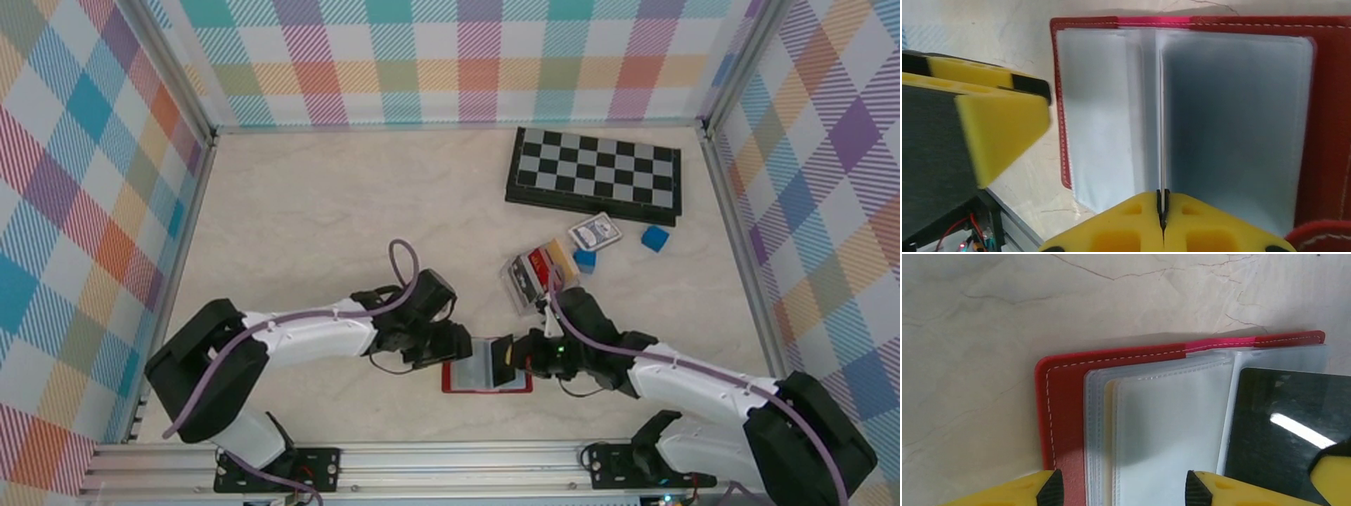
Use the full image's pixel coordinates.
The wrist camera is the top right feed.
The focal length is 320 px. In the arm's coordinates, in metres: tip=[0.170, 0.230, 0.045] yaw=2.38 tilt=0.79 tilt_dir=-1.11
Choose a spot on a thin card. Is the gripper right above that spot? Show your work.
Thin card: at (1162, 197)
Going straight down, the gripper lands at: (1221, 175)
Gap right in the image ≈ 0.004 m
Gap up in the image ≈ 0.008 m (measured in the arm's xy plane; from this camera angle, the point appears below the landing spot)
Image right, in the arm's axes = (cos(yaw), sin(yaw)) = (cos(2.38), sin(2.38)) = (-0.724, 0.690)
Image up, in the arm's axes = (-sin(yaw), cos(yaw)) = (-0.690, -0.724)
Move = gap right × image right + gap up × image up = 0.004 × (-0.724, 0.690) + 0.008 × (-0.690, -0.724) = (-0.008, -0.003) m
Target = tip + move = (0.170, 0.230) + (-0.008, -0.003) = (0.162, 0.227) m
Distance to move = √((-0.008)² + (-0.003)²) = 0.009 m
Lined up (within 0.02 m)? 0.009 < 0.02, so yes
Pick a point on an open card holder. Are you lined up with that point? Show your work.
Open card holder: at (1345, 107)
Going straight down, the gripper lands at: (1221, 175)
Gap right in the image ≈ 0.036 m
Gap up in the image ≈ 0.030 m
Image right, in the arm's axes = (cos(yaw), sin(yaw)) = (cos(2.38), sin(2.38)) = (-0.724, 0.690)
Image up, in the arm's axes = (-sin(yaw), cos(yaw)) = (-0.690, -0.724)
Move = gap right × image right + gap up × image up = 0.036 × (-0.724, 0.690) + 0.030 × (-0.690, -0.724) = (-0.047, 0.003) m
Target = tip + move = (0.170, 0.230) + (-0.047, 0.003) = (0.123, 0.233) m
Distance to move = √((-0.047)² + 0.003²) = 0.047 m
Lined up (within 0.02 m)? 0.047 ≥ 0.02, so no
